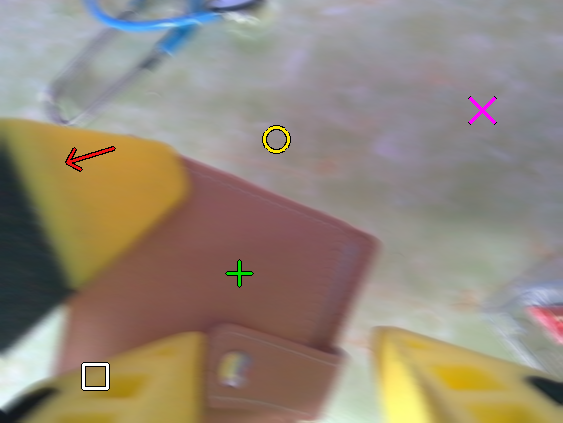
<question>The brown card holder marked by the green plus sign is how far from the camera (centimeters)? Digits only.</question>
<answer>9.7</answer>
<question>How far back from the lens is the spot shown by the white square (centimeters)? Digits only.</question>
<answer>6.9</answer>
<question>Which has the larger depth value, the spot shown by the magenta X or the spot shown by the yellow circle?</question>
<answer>spot shown by the yellow circle</answer>
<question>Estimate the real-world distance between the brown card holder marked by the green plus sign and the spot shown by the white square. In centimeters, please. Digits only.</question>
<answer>4.1</answer>
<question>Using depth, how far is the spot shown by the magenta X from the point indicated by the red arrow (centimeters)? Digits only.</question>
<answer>23.1</answer>
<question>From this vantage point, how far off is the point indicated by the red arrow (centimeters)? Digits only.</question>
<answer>6.7</answer>
